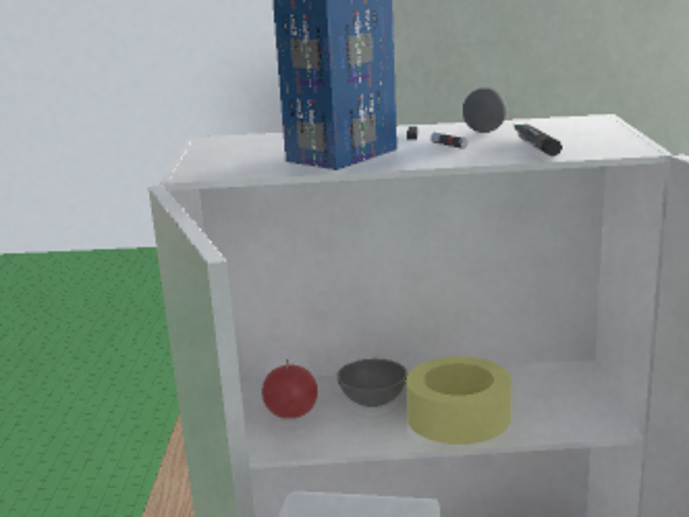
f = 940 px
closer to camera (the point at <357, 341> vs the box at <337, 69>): the box at <337, 69>
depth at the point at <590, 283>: 1119 millimeters
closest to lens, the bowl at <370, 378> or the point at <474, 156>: the point at <474, 156>
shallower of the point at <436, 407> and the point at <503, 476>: the point at <436, 407>
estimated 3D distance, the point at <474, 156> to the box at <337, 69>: 156 millimeters
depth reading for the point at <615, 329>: 1060 millimeters
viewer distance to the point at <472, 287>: 1118 millimeters
